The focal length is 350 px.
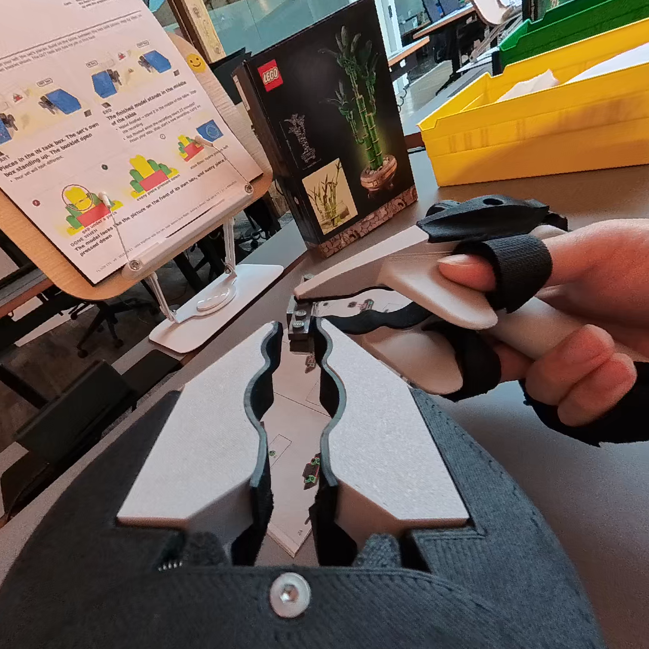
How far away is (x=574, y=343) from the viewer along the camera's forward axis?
0.480ft

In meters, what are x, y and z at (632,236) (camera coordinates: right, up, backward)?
(0.114, 0.031, -0.142)

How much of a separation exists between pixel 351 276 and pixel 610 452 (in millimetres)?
186

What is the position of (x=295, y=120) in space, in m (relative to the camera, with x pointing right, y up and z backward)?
(-0.042, 0.259, -0.473)

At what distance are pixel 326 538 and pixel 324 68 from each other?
0.525m

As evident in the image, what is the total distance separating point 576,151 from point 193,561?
579mm

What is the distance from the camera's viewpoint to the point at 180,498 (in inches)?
2.47

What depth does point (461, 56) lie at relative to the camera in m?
4.512

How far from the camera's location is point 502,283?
142mm

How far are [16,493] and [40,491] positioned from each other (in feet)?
0.086

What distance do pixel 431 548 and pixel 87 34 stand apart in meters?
0.601

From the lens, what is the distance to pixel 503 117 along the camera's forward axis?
48.9cm

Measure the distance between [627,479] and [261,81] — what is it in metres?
0.509

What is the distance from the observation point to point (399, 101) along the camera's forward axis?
4906 millimetres

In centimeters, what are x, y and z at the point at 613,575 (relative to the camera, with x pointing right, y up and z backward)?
(13.4, -11.9, -16.2)

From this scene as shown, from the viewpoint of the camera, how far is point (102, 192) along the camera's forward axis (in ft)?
1.324

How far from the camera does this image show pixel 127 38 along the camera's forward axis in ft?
1.450

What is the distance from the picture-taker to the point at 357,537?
0.071 m
